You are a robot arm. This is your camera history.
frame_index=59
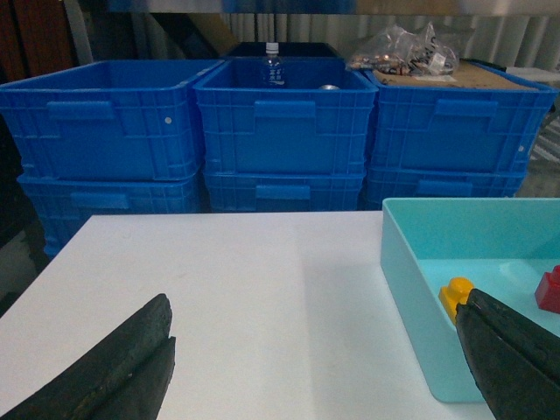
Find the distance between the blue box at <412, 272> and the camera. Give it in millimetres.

About 365mm.

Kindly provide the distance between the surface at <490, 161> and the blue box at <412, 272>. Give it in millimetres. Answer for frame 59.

About 445mm.

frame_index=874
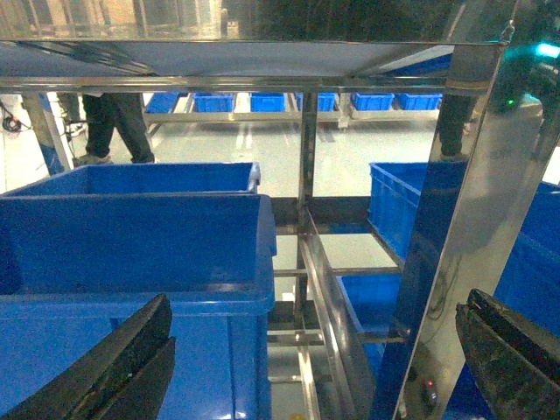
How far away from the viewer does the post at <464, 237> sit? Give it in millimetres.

About 174mm.

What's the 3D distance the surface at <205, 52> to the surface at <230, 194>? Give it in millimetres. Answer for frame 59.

About 887mm.

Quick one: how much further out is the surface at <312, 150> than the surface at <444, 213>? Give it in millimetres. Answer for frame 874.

About 748mm.

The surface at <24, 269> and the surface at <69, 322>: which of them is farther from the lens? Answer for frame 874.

The surface at <24, 269>.

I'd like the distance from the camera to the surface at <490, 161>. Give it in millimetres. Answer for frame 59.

About 683mm.

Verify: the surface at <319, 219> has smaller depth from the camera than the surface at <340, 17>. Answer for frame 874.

No.

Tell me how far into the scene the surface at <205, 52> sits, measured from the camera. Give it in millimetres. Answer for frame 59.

About 1332mm.

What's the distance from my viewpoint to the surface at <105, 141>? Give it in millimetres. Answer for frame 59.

About 587mm.

